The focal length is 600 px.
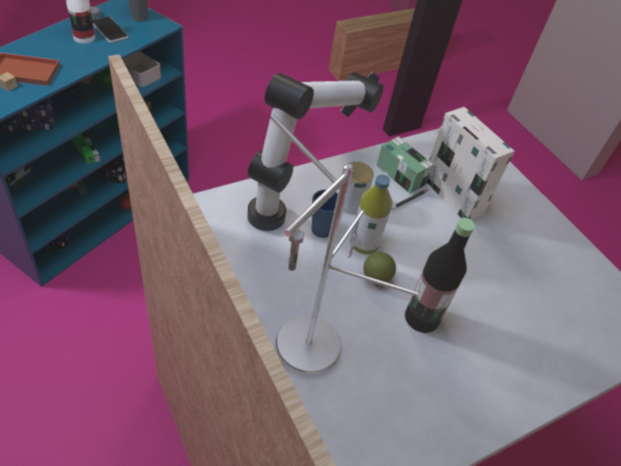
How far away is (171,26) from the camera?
2.070m

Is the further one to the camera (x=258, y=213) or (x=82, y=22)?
(x=82, y=22)

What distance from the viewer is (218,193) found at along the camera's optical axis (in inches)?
56.67

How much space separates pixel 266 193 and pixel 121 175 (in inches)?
45.57

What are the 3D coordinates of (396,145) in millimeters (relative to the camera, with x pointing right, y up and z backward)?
(220, 223, -1525)

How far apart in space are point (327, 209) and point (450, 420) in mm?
533

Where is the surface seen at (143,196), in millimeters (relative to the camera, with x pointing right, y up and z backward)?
(-328, 71, -1175)

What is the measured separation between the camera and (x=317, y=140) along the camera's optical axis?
291.6 centimetres

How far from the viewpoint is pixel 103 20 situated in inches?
79.91

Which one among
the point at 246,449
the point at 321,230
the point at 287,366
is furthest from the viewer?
the point at 321,230

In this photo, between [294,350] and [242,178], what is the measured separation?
1613 millimetres

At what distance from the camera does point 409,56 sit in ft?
8.741

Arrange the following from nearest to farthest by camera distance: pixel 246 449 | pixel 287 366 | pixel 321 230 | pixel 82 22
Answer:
pixel 246 449, pixel 287 366, pixel 321 230, pixel 82 22

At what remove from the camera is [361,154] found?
1.596 metres

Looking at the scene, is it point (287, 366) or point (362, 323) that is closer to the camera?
point (287, 366)

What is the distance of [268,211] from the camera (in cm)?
135.4

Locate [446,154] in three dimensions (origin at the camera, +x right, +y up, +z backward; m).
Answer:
(0.331, 0.192, -1.449)

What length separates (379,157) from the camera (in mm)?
1550

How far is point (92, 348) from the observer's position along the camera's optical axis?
2.052 metres

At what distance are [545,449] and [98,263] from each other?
173.9cm

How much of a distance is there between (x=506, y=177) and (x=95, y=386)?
4.741ft

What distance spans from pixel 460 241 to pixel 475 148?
1.242ft

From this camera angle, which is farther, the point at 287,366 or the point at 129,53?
the point at 129,53
